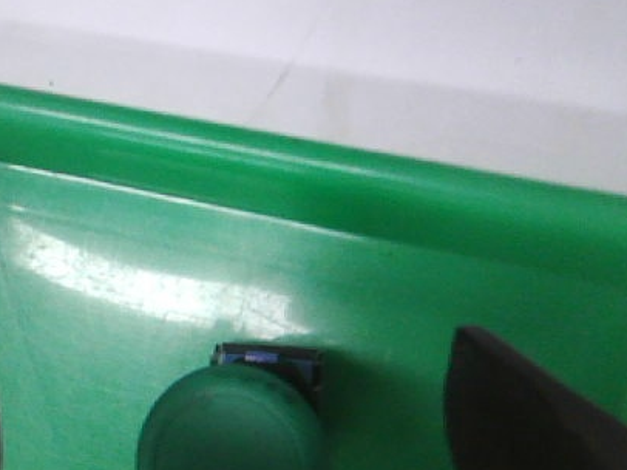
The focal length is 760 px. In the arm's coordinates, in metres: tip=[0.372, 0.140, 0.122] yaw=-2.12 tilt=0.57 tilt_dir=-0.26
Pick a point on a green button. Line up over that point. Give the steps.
Green button: pixel (233, 453)
Where the gripper would land: (261, 381)
Error right in the picture ≈ -0.006 m
Error up in the picture ≈ -0.014 m
Picture right, in the arm's axes = (cos(yaw), sin(yaw)) = (cos(-2.12), sin(-2.12)) = (-0.522, -0.853)
Picture up, in the arm's axes = (-sin(yaw), cos(yaw)) = (0.853, -0.522)
Move = error right * picture right + error up * picture up = -0.006 * (-0.522, -0.853) + (-0.014) * (0.853, -0.522) = (-0.009, 0.012) m
New position = tip + move = (0.372, 0.140) + (-0.009, 0.012) = (0.363, 0.152) m
Length of the move = sqrt((-0.009)^2 + 0.012^2) = 0.015 m
Already lined up (within 0.02 m)? 0.015 < 0.02, so yes
